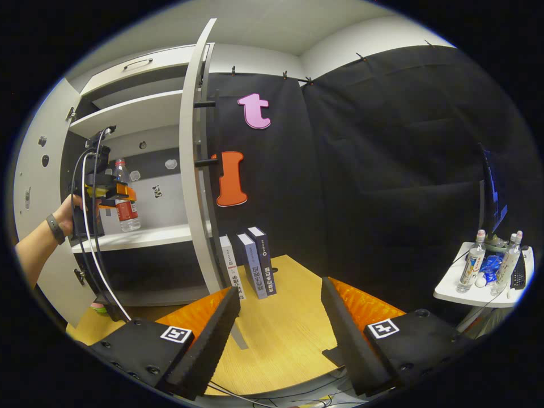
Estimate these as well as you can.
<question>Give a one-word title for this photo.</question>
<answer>Robotics</answer>
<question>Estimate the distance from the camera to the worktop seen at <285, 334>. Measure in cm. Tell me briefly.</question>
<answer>The camera is 41.8 cm from the worktop seen at <285, 334>.</answer>
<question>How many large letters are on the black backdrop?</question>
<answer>There are two large letters on the backdrop.</answer>
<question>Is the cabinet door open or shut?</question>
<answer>The cabinet door is open.</answer>
